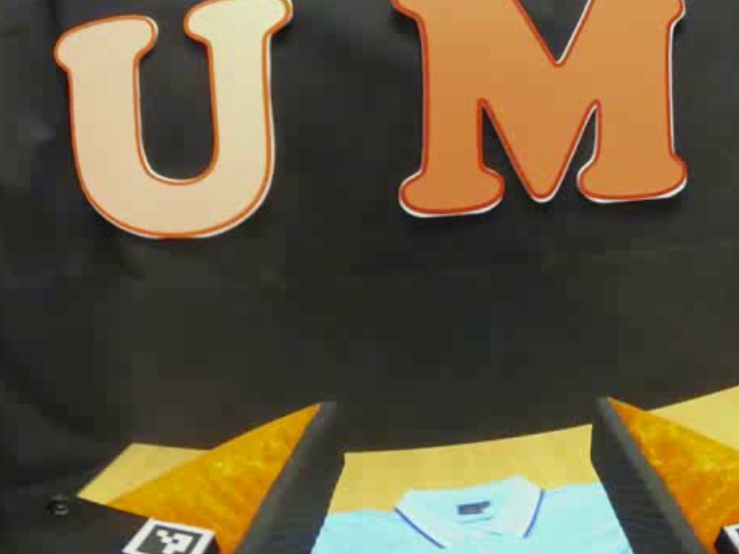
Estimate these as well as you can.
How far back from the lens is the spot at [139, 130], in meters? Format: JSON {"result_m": 0.59}
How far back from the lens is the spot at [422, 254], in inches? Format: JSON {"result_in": 24}
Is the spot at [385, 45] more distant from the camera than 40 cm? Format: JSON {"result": true}
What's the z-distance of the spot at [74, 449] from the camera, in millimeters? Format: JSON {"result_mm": 699}
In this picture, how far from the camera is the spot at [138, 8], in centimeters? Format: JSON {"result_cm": 55}
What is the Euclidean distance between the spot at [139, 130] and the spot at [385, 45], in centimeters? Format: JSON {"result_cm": 34}
